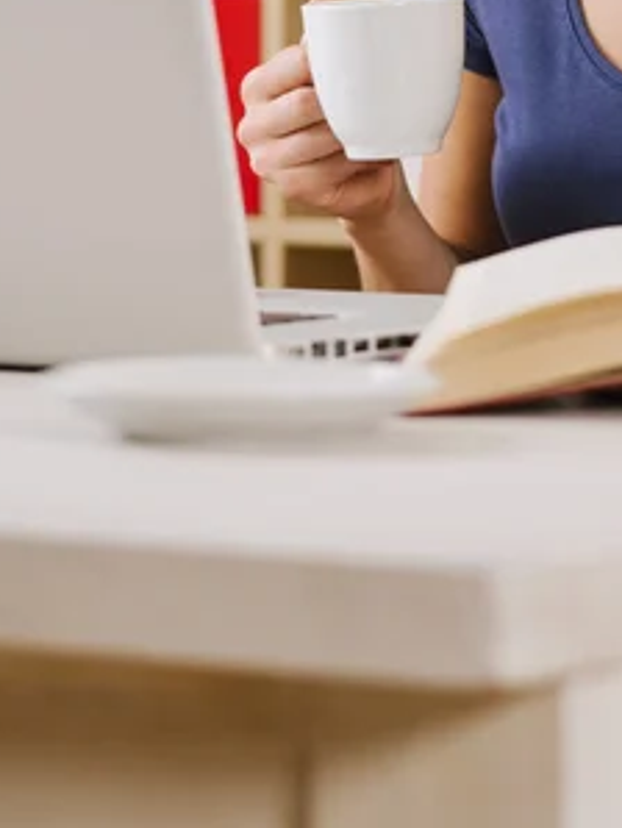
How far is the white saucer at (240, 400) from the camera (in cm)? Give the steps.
Edges: (60, 400), (430, 387)
Physical size ~ 12.5 cm
Size in pixels = sqrt((430 - 60)**2 + (400 - 387)**2) = 370 px
Focal length ~ 4470 px
Depth = focal length * physical size / size in pixels = 4470 * 12.5 / 370 = 151.0 cm
